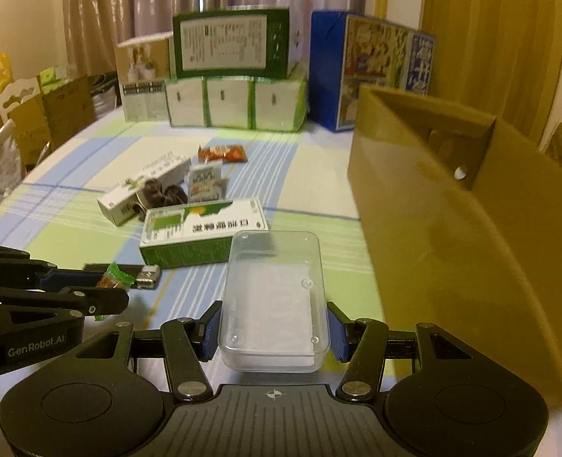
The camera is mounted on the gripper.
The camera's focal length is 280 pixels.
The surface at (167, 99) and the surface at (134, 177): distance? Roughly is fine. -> Approximately 23cm.
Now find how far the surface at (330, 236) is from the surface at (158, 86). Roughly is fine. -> My estimate is 45cm.
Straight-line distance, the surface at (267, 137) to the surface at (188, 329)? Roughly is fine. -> It's about 41cm.
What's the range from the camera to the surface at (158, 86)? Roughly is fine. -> The camera is 47cm from the surface at (158, 86).
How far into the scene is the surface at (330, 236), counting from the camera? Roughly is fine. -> It's 28cm away.
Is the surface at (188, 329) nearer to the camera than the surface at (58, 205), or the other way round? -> Closer: the surface at (188, 329)
